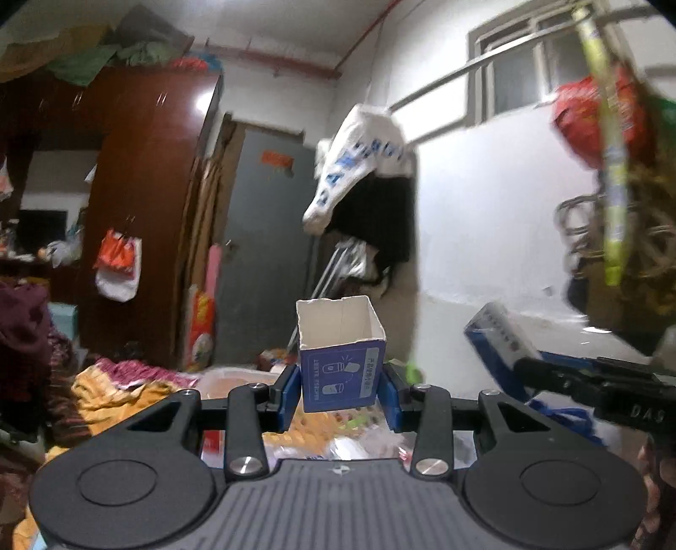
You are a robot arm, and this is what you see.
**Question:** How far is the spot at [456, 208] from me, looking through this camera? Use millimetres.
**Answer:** I'd say 1089 millimetres.

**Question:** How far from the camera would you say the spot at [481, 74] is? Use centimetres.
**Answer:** Depth: 101.0 centimetres.

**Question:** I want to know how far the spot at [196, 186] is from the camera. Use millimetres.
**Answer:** Around 2159 millimetres.

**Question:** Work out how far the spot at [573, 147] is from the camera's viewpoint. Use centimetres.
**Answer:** The depth is 48.6 centimetres.

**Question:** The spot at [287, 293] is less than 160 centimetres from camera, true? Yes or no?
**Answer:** no

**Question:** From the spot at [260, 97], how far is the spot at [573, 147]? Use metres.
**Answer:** About 2.815 metres, straight-line.

